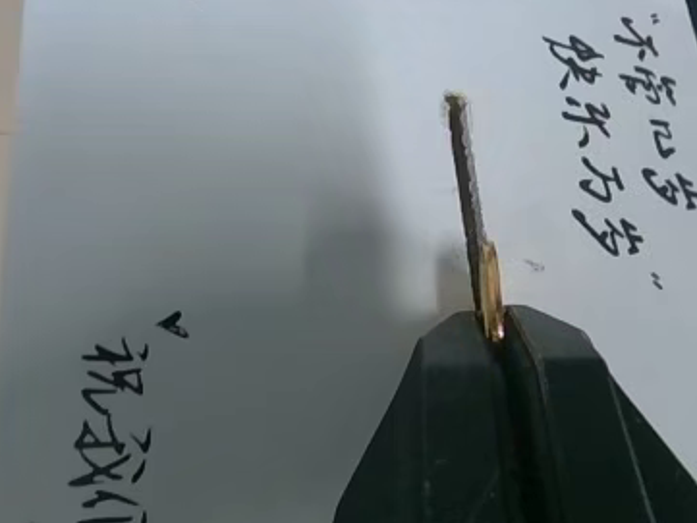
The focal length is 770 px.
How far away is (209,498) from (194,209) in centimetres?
3.8

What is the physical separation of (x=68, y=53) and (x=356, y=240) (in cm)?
4.7

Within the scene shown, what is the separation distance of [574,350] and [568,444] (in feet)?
0.056

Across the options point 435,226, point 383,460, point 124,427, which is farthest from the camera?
point 435,226

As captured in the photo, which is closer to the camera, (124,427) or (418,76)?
(124,427)

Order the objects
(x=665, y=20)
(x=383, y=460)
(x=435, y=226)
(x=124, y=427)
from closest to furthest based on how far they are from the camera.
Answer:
(x=383, y=460) < (x=124, y=427) < (x=435, y=226) < (x=665, y=20)

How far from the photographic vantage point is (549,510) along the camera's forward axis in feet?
0.200

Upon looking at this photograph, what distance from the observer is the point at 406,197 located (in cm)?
11.5

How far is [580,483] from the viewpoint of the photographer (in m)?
0.062

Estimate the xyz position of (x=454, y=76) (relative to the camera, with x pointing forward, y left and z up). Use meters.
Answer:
(0.128, -0.018, 0.031)

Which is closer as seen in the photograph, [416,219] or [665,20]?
[416,219]

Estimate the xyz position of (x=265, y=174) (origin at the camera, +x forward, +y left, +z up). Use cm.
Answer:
(11.0, 1.2, 1.2)

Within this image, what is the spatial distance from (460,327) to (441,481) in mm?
38

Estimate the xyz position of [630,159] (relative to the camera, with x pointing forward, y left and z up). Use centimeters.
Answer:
(13.5, -5.1, 1.9)

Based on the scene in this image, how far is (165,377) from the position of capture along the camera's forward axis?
9.5 centimetres

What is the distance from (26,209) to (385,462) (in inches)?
2.30

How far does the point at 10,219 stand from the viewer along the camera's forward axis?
0.322 ft

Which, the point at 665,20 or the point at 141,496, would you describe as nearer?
the point at 141,496

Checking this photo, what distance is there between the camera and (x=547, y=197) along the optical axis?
12.5 centimetres

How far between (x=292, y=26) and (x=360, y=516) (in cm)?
8.2

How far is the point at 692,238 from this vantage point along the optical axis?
13.3cm

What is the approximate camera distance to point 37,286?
96 mm

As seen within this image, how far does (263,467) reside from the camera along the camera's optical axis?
3.70 inches
